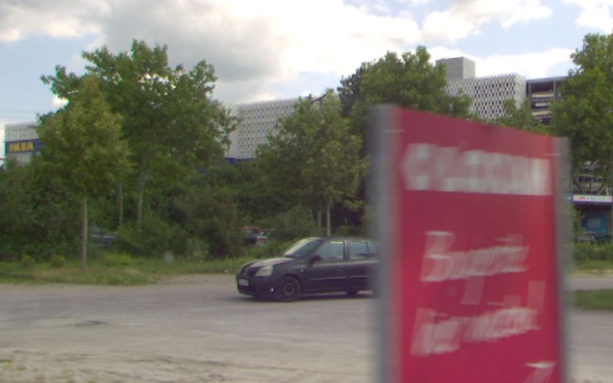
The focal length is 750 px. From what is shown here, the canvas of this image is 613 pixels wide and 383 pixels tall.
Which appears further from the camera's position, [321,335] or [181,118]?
[181,118]

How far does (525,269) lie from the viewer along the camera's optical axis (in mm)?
2450

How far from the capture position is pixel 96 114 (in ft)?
77.2

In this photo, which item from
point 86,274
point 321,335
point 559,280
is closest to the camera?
point 559,280

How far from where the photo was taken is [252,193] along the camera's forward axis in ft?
241

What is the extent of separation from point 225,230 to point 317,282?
1567 centimetres

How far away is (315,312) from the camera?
14.1 m

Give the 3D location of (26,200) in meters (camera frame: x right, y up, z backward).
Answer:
(-10.23, -0.35, -29.36)

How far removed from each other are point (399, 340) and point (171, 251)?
860 inches

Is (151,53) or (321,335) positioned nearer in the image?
(321,335)

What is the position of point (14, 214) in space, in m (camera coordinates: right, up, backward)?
(-10.66, -0.83, -29.43)

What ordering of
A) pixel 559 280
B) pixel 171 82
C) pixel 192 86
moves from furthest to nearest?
pixel 192 86
pixel 171 82
pixel 559 280

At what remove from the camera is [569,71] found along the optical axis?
47.3 metres

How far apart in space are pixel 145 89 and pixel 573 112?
2531 centimetres

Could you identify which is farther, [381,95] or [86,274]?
[381,95]

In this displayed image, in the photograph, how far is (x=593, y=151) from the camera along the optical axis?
152ft

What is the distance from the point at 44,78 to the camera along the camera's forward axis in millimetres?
39616

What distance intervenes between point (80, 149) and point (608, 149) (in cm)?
3259

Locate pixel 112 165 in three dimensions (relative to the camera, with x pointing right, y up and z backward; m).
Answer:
(-5.77, 0.73, -23.69)

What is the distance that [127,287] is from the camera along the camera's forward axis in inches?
793

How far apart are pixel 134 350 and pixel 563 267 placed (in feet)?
23.9

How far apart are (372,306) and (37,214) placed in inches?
718

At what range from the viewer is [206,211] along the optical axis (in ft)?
106
